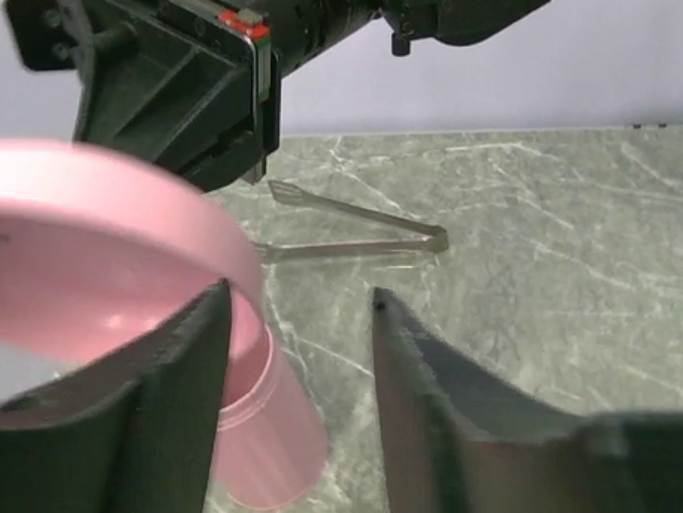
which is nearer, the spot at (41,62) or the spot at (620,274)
spot at (41,62)
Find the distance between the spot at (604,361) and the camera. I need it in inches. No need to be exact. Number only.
21
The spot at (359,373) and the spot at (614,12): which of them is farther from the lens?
spot at (614,12)
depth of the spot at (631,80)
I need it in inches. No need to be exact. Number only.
30
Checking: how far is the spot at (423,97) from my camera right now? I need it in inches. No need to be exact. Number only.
35
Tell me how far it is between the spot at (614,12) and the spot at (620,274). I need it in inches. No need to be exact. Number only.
13
